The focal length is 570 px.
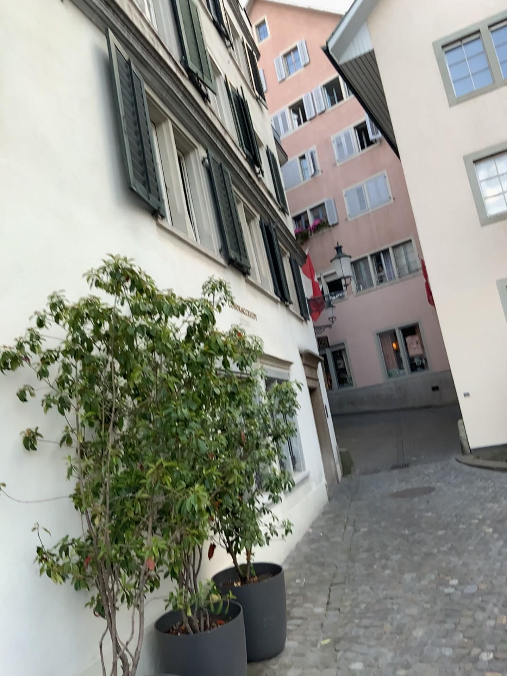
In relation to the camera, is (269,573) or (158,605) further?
(269,573)

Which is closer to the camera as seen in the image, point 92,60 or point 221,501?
point 221,501

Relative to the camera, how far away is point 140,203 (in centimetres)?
471

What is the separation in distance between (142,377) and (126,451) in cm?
38

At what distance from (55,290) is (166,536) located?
162 cm

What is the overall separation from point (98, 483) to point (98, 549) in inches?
12.5

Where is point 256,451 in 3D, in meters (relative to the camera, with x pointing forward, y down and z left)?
(3.55, 0.72, -0.01)

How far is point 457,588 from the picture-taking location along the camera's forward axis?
14.8 feet

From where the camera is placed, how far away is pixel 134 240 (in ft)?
14.7

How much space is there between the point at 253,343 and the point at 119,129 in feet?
7.88

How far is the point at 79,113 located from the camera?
4.10 meters

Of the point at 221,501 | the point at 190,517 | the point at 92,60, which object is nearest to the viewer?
the point at 190,517

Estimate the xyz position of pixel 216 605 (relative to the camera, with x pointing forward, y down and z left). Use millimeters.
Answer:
(3570, 1695, 240)

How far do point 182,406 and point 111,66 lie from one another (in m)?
3.39

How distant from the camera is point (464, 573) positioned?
4.79 meters

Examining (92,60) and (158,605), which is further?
(92,60)

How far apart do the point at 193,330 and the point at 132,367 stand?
1.42 ft

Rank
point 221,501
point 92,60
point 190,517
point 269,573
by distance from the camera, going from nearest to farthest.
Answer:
point 190,517 → point 221,501 → point 269,573 → point 92,60

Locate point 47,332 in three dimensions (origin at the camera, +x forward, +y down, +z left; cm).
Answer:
(319, -2, 117)

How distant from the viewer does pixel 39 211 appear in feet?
11.3

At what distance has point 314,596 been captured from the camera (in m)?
4.75

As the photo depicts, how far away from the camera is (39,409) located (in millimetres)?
3035

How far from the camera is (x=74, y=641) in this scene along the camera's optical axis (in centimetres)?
293
